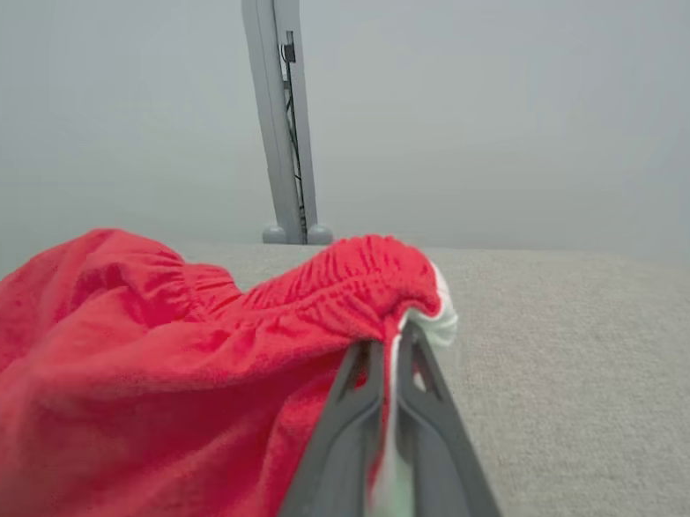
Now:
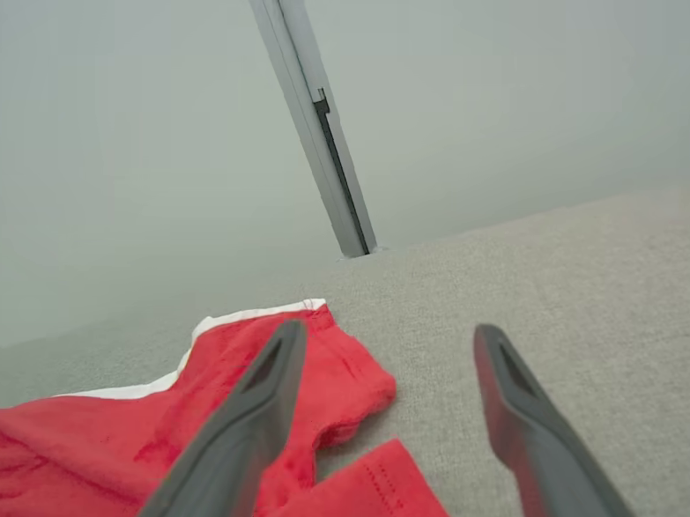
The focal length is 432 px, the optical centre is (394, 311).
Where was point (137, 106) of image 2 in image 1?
out of view
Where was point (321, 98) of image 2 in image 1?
[288, 42]
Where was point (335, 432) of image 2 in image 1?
out of view
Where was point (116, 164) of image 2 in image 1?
[23, 48]
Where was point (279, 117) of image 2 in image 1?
[233, 48]
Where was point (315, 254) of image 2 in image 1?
[245, 215]
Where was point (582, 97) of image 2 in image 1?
[568, 127]
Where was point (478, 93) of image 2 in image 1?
[462, 90]
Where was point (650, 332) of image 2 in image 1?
[572, 459]
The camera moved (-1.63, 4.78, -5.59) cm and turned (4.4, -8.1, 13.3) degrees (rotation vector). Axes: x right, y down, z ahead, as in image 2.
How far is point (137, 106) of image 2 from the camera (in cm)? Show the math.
Same point in image 1: out of view, so can't triangulate
Depth by eye ≈ 61.6 cm
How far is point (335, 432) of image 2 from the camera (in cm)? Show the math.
Same point in image 1: out of view, so can't triangulate
Depth by eye ≈ 22.0 cm
